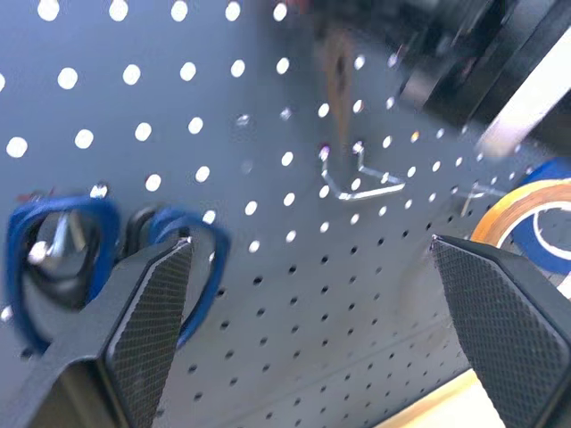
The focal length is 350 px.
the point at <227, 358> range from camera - 8.6 inches
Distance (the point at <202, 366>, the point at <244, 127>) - 5.6 inches
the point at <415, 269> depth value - 10.7 inches
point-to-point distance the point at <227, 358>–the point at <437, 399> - 9.6 inches
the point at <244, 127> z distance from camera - 6.6 inches
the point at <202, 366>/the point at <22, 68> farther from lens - the point at <202, 366>
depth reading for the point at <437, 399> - 13.5 inches
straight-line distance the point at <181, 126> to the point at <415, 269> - 8.1 inches
